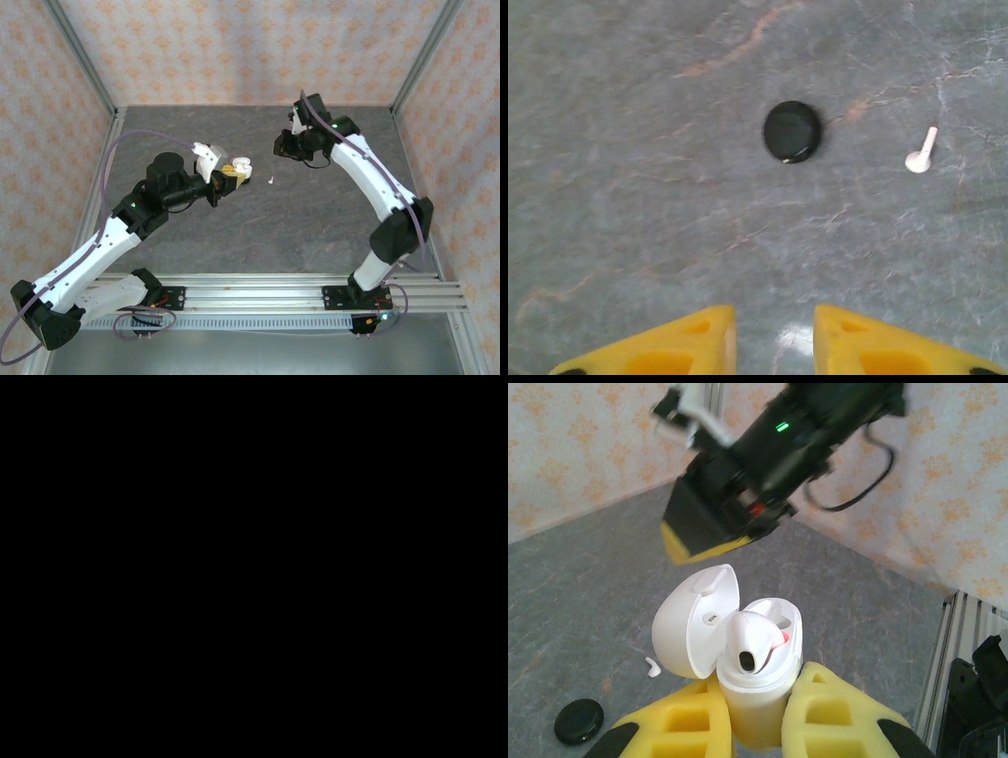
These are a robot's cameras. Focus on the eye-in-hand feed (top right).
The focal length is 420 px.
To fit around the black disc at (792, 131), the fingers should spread 0.05 meters.
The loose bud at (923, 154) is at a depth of 0.29 meters.
